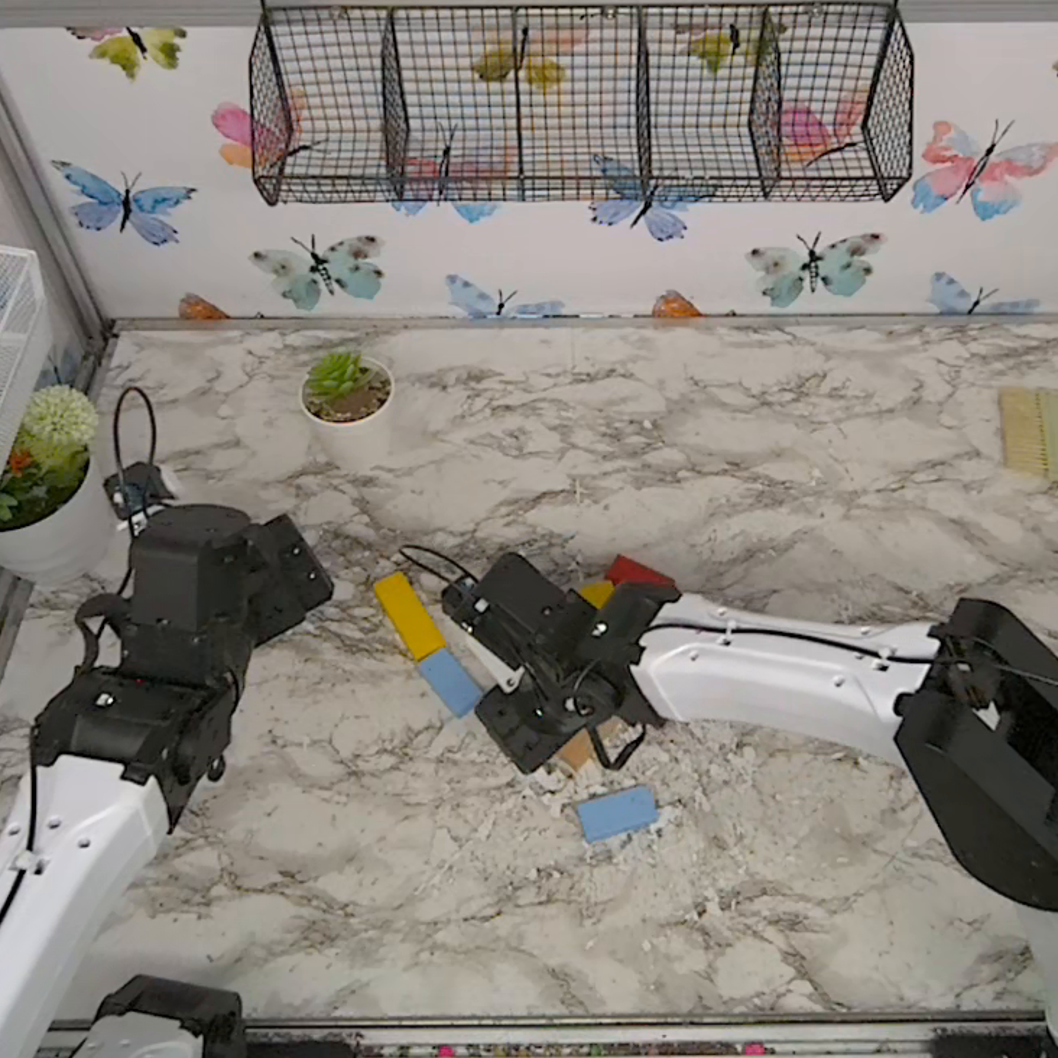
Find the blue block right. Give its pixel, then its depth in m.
(626, 810), 0.880 m
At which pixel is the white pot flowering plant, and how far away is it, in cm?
(49, 508), 95.9 cm
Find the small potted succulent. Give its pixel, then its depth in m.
(346, 396), 1.056 m
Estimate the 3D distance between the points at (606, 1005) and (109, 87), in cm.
90.7
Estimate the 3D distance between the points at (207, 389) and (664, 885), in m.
0.695
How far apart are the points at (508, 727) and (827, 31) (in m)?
0.650
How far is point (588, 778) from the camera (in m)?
0.905
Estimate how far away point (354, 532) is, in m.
1.058
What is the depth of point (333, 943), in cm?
82.5
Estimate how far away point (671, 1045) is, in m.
0.786
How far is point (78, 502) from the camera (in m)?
0.939
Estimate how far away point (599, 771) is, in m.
0.908
